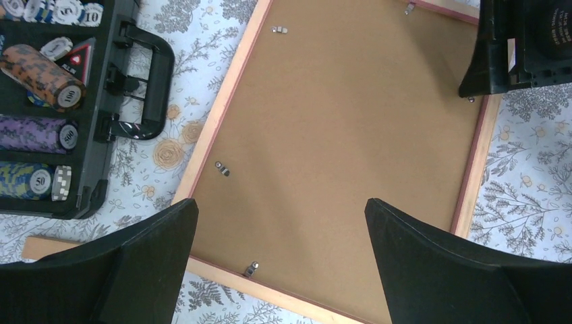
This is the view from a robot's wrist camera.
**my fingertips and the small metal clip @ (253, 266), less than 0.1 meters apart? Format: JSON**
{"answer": false}

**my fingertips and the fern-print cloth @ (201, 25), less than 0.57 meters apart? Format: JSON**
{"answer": true}

